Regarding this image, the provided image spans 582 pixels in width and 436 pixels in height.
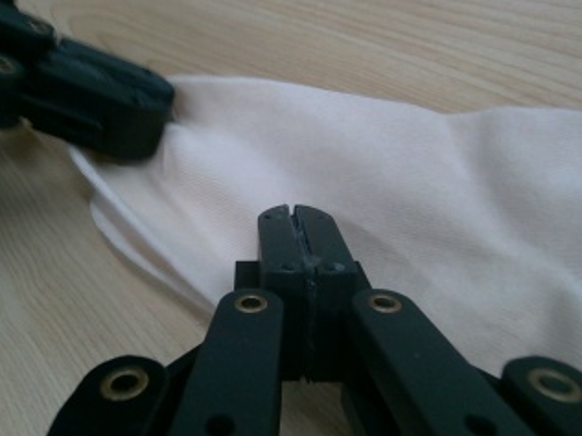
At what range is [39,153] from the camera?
0.550ft

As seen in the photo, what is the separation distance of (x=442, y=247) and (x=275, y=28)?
0.418 ft

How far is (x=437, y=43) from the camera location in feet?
0.487

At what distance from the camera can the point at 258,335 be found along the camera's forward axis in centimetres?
6.1

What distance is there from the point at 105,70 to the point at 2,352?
0.320 ft

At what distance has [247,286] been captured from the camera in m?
0.081

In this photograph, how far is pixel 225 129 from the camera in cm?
13.2

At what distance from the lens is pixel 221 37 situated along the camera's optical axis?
7.12 inches

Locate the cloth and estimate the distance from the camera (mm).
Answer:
[444, 203], 111 mm

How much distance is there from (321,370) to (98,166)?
11.3 centimetres

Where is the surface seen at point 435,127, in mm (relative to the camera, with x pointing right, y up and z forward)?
(43, 27, 122)

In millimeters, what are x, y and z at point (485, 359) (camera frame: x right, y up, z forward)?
(37, -27, 80)

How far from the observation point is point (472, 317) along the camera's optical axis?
84 mm

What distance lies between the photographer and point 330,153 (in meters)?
0.107

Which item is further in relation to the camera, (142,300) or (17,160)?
(17,160)

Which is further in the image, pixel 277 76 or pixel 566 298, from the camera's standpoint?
pixel 277 76

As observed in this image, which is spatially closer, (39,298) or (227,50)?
(39,298)

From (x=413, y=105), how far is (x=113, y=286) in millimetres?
110
